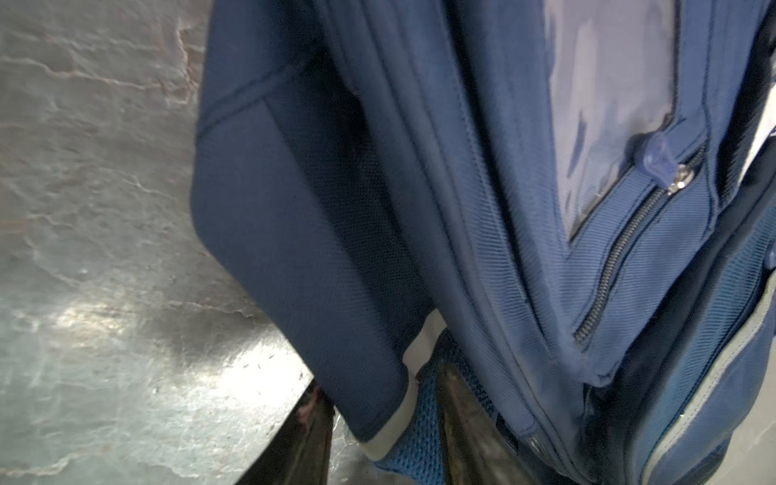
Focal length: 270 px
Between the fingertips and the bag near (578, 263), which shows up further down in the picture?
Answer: The fingertips.
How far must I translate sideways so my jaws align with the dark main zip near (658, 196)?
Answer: Right: 11.1 cm.
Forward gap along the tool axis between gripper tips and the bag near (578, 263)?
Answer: About 2.1 cm.
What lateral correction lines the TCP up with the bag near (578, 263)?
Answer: Right: 7.0 cm.
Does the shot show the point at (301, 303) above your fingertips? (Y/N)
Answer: Y.
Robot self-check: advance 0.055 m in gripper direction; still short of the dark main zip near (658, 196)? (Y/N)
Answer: N.
